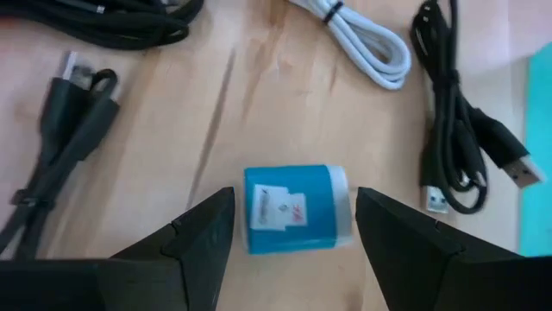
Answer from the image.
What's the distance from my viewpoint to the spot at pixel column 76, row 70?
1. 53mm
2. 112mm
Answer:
2
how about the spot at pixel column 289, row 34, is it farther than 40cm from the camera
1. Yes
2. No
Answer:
2
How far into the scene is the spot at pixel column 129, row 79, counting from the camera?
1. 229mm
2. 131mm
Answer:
2
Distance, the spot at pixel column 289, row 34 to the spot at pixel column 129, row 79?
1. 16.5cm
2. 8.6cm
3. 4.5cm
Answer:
2
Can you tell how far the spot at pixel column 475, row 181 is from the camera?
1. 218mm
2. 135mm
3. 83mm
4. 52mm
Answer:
2
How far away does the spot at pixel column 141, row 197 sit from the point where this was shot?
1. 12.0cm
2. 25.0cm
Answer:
1
